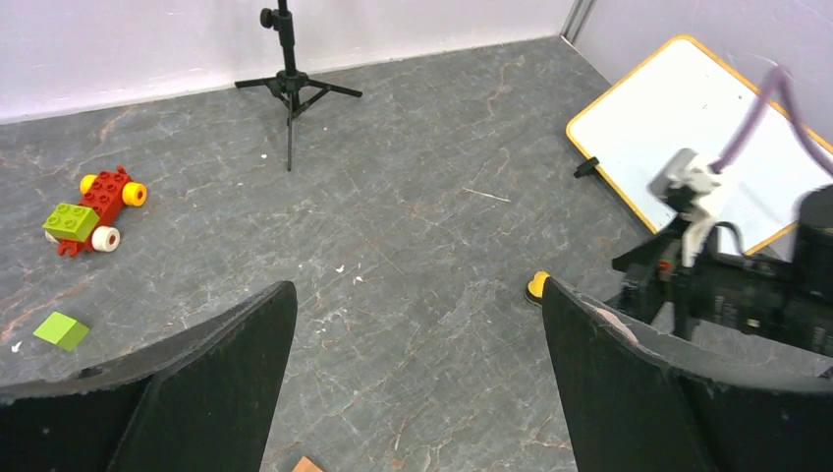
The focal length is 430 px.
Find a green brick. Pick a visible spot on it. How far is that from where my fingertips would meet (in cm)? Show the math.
Where the fingertips would meet: pixel (417, 290), depth: about 14.9 cm
Green brick: pixel (71, 221), depth: about 42.9 cm
Forward = object depth - fingertip depth = 42.9 - 14.9 = 28.0 cm
Right of the fingertips: about -35.7 cm
Down from the fingertips: about -3.4 cm
Straight-line distance = sqrt(forward^2 + right^2 + down^2) = sqrt(28.0^2 + (-35.7)^2 + (-3.4)^2) = 45.5 cm
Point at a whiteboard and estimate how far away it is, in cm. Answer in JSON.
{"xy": [678, 103], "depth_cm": 58.7}
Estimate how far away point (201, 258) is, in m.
0.48
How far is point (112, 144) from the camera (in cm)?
54.5
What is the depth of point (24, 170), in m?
0.51
